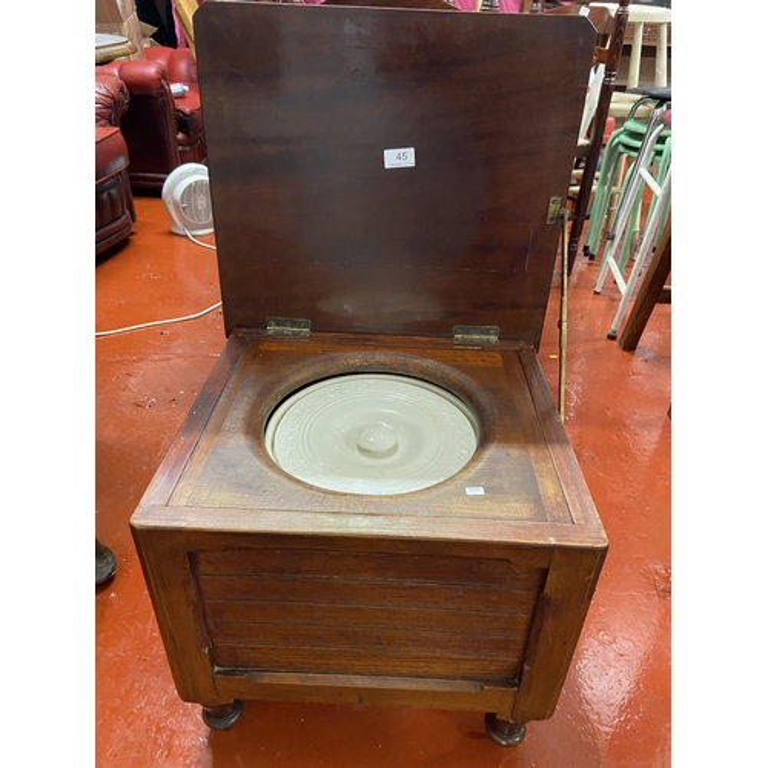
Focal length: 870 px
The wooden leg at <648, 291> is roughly 0.1 ft across.
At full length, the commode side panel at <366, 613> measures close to 1.0 ft.
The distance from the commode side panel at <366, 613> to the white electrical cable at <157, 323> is 2.7 ft.
